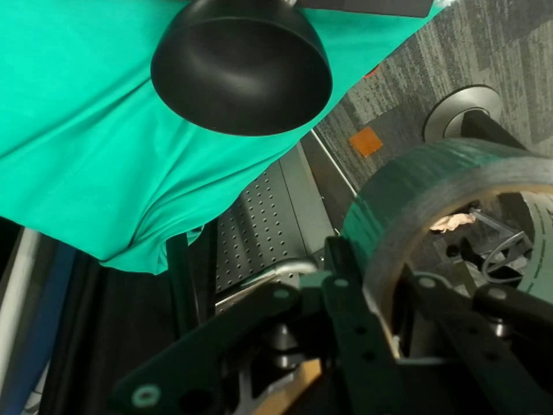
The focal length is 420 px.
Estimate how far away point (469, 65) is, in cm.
164.6
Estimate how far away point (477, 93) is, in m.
1.723
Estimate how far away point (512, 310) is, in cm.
11.6
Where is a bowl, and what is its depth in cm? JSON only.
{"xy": [243, 75], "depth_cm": 43.9}
